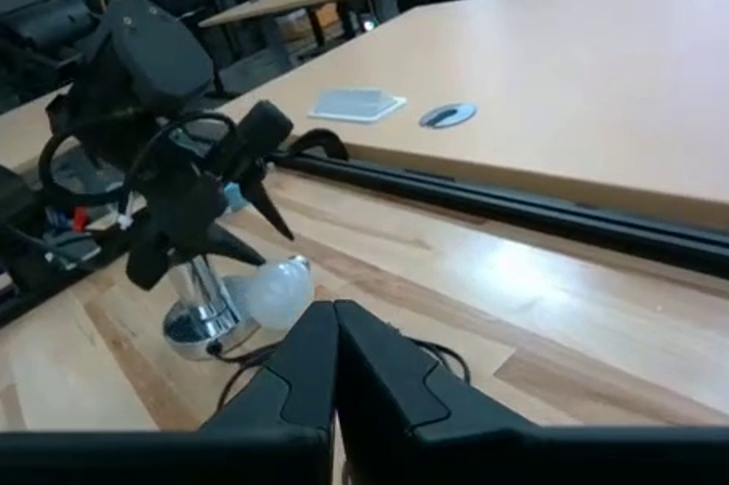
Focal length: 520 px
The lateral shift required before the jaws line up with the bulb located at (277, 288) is 3 cm left.
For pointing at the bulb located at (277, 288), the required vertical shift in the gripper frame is down.
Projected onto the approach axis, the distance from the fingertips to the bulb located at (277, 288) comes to 29 cm.
